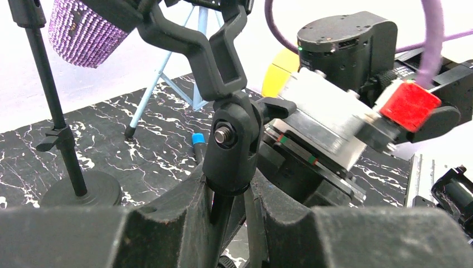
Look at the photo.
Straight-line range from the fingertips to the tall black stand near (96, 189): 0.33 metres.
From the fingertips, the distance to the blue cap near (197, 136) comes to 0.40 metres.
